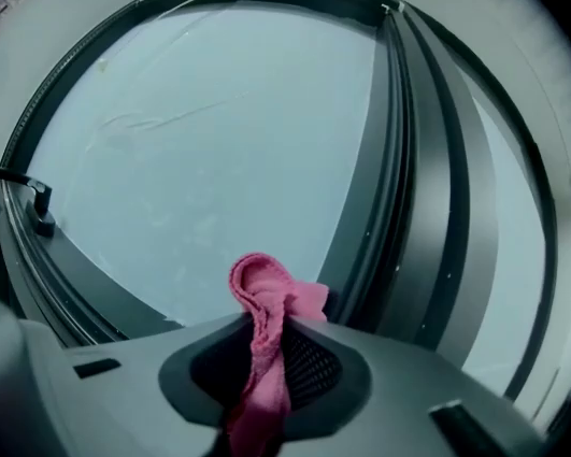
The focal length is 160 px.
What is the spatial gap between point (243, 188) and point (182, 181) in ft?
0.219

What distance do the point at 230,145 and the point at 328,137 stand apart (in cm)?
10.7

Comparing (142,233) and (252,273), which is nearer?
(252,273)

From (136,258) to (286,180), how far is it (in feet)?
0.590

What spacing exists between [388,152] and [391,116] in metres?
0.044

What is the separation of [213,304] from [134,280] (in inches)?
3.74

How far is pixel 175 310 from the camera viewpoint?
129mm

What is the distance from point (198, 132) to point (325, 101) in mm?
158

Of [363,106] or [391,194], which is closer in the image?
[391,194]

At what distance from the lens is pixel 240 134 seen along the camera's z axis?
0.515ft

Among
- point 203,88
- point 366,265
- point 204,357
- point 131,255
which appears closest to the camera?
point 204,357

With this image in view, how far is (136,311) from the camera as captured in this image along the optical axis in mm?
120

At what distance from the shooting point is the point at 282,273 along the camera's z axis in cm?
10.8

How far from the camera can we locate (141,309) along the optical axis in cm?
12.2

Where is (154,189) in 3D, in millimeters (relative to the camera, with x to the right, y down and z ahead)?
(-140, -43, 140)

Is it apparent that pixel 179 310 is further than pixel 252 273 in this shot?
Yes

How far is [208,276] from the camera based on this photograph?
0.451 feet

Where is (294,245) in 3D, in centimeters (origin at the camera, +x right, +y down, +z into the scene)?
(0.8, 1.6, 15.0)

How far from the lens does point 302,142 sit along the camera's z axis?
16.3 centimetres

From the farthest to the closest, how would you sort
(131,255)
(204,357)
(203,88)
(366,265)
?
(203,88) > (131,255) > (366,265) > (204,357)

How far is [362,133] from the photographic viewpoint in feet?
0.566

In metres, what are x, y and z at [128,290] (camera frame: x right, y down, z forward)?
(-0.171, 0.068, 0.123)

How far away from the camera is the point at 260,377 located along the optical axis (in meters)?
0.085
